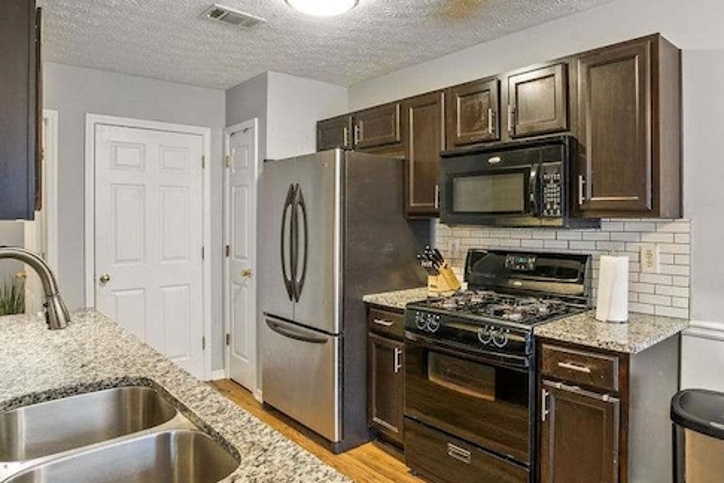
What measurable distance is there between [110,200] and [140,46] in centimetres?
122

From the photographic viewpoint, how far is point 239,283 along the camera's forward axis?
4226 millimetres

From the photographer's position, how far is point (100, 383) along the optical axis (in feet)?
5.25

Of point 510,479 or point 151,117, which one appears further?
point 151,117

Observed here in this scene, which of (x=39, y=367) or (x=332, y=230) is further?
(x=332, y=230)

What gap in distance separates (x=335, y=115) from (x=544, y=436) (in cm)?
289

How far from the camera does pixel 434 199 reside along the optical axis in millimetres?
3099

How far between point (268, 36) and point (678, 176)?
235cm

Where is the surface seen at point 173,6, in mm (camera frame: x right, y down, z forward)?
(-968, -1211, 2632)

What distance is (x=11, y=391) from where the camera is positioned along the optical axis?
4.98ft

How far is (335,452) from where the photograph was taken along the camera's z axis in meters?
3.09

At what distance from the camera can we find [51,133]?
11.9 feet

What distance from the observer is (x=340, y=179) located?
3.00 m

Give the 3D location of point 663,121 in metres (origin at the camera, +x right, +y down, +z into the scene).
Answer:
(1.29, -0.51, 2.09)

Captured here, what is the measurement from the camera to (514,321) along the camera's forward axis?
2274mm

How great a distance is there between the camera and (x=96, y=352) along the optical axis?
193cm

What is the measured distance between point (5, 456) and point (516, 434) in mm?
1838

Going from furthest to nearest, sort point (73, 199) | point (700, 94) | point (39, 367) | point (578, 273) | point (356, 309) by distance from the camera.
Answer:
point (73, 199) > point (356, 309) > point (578, 273) > point (700, 94) > point (39, 367)

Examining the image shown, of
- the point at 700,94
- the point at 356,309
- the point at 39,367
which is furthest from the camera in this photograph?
the point at 356,309

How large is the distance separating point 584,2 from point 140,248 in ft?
11.4

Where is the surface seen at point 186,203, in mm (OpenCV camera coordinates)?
(-1416, -315, 4232)

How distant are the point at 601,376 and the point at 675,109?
1241 mm

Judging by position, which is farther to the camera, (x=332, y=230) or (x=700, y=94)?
(x=332, y=230)
